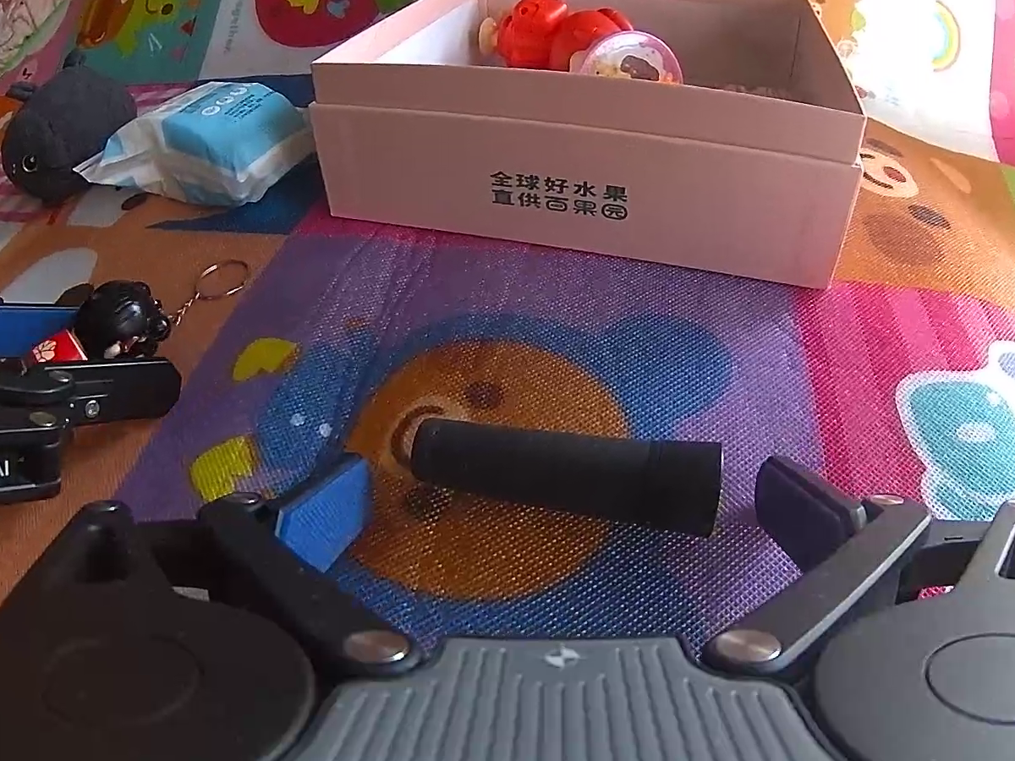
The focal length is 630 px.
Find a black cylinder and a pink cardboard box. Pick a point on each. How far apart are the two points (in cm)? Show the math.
Black cylinder: at (654, 483), depth: about 12.5 cm
Pink cardboard box: at (433, 136), depth: about 21.3 cm
Gap in the image plane: about 11.6 cm
Depth gap = 21.3 - 12.5 = 8.8 cm
Straight-line distance = sqrt(gap in the image plane^2 + depth gap^2) = sqrt(11.6^2 + 8.8^2) = 14.6 cm
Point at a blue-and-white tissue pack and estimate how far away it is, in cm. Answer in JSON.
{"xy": [212, 147], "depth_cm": 22.8}
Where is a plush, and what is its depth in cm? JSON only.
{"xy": [67, 117], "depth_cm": 24.8}
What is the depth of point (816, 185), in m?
0.190
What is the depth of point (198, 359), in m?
0.188
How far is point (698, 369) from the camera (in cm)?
18.8
